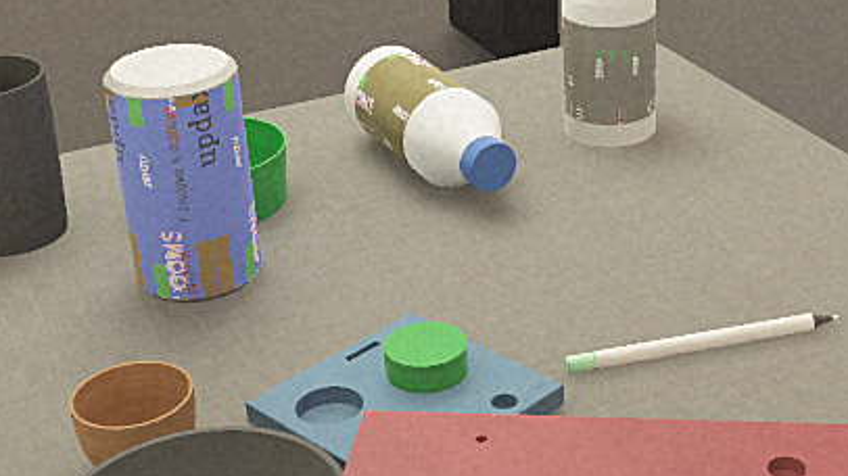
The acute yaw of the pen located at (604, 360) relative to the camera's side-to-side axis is 12 degrees.
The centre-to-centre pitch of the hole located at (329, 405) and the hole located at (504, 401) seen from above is 7.9 cm.
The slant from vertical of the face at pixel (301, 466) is 32 degrees.
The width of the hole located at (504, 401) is 1.2 cm.
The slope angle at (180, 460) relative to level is 56 degrees.
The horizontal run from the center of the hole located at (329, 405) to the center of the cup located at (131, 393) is 8.3 cm.
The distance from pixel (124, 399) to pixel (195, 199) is 12.5 cm.
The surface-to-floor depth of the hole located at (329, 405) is 0.9 cm.
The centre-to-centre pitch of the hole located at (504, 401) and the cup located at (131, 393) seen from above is 16.1 cm.
